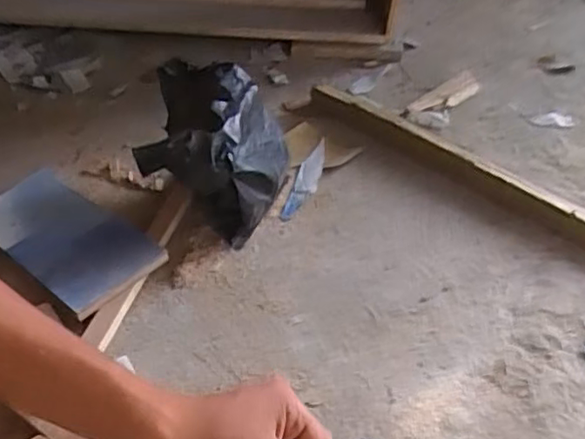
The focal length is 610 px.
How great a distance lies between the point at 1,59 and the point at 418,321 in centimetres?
89.4

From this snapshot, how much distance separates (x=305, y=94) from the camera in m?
1.086

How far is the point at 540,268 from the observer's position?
81.4 centimetres

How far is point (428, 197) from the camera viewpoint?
2.989 ft

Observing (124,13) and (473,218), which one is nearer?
(473,218)

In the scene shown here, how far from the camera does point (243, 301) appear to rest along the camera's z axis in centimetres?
72.7

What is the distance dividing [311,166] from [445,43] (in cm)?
47.3

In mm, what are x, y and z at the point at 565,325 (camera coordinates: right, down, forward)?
(311, 128, 743)

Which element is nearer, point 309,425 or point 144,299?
point 309,425

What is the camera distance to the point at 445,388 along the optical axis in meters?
0.660

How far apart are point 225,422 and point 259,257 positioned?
0.443m

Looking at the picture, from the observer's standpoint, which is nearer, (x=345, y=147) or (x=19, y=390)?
(x=19, y=390)

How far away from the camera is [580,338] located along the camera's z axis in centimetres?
73.2

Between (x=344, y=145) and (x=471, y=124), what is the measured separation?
217 mm

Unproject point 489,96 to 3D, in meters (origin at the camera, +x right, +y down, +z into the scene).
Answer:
(0.321, -0.196, 1.119)

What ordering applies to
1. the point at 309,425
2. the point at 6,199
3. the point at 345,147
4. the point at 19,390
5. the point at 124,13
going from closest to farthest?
the point at 19,390 → the point at 309,425 → the point at 6,199 → the point at 345,147 → the point at 124,13

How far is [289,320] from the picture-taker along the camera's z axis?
711 mm

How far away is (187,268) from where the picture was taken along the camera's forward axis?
2.475 ft

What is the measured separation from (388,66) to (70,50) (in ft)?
1.981

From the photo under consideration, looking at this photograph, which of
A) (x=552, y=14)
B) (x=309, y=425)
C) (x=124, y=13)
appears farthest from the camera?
(x=552, y=14)

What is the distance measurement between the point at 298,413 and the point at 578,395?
16.34 inches

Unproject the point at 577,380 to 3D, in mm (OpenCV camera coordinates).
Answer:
(301, 177, 681)

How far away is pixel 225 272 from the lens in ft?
2.491
